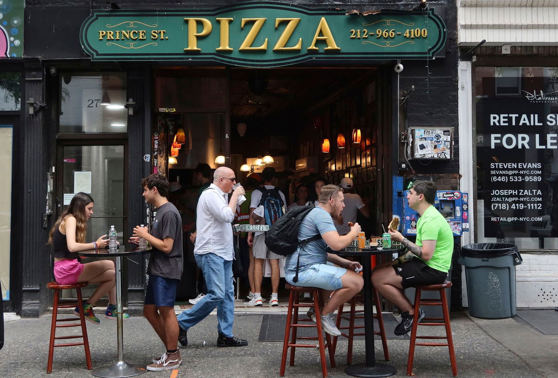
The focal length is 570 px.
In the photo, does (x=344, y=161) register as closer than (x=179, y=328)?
No

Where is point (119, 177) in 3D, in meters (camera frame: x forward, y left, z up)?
(7.96, 2.25, 0.17)

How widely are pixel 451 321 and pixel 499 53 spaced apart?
3.74 meters

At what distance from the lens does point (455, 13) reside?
7.70 meters

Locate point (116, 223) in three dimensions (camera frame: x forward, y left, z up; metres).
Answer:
(7.93, 2.29, -0.49)

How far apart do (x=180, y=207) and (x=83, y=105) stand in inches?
82.1

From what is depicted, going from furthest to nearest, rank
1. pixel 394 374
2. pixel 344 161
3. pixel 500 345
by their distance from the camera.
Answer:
pixel 344 161 > pixel 500 345 > pixel 394 374

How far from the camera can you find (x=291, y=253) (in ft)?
16.8

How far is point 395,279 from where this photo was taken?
5.10 meters

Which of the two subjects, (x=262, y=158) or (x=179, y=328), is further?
(x=262, y=158)

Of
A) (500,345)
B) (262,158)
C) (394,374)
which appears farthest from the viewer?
(262,158)

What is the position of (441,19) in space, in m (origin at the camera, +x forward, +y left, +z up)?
(7.47, -2.15, 2.23)

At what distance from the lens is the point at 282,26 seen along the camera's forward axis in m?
7.46

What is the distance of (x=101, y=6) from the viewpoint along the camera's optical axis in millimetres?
7668

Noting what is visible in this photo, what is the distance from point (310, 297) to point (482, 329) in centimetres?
262

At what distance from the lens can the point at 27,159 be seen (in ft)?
25.0

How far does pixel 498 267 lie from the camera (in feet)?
23.0

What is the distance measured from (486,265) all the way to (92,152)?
18.0 ft

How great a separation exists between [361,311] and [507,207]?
254 centimetres

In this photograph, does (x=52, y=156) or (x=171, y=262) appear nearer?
(x=171, y=262)

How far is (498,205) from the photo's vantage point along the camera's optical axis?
789 centimetres

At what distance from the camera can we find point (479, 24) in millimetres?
7574

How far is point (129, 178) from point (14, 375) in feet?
10.3
